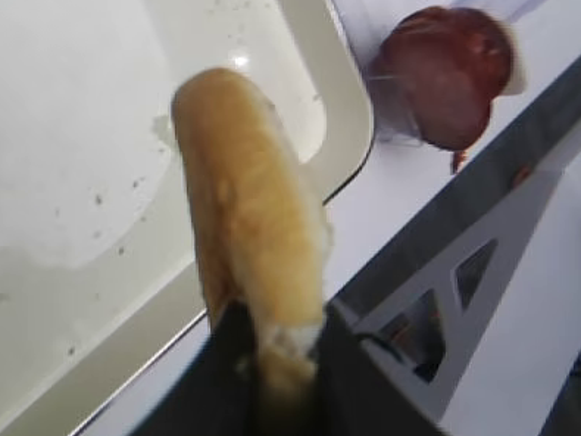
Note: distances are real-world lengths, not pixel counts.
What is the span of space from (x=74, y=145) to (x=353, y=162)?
130mm

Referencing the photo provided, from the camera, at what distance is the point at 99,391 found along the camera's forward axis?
0.921ft

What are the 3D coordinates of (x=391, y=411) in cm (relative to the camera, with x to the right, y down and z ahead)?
(1.1, 2.2, 8.3)

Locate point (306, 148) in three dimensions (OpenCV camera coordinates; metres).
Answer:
(0.008, -0.034, 0.348)

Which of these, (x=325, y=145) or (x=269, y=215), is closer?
(x=269, y=215)

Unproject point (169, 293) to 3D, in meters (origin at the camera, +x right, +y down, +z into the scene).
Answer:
(-0.052, 0.032, 0.309)

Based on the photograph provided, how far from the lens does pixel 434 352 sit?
0.547 m

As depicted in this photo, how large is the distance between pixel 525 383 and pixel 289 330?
0.496 metres

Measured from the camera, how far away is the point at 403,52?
328 mm

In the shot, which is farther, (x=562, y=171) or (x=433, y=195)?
(x=562, y=171)

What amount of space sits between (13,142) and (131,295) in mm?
80

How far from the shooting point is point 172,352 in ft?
1.057

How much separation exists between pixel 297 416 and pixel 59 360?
0.215 meters

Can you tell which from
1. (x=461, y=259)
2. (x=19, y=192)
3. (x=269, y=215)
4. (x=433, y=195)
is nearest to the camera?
(x=269, y=215)

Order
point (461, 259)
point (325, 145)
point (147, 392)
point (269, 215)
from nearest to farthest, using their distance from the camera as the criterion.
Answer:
point (269, 215), point (147, 392), point (325, 145), point (461, 259)

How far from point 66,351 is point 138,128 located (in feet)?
0.307

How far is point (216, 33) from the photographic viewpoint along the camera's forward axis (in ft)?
1.011

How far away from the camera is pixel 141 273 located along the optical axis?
11.99 inches

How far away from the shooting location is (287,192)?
0.337 ft

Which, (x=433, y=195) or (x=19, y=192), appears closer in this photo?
(x=19, y=192)

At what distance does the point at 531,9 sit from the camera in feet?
1.417

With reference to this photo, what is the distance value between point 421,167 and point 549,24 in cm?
13.8

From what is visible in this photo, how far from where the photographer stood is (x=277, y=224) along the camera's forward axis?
0.100m
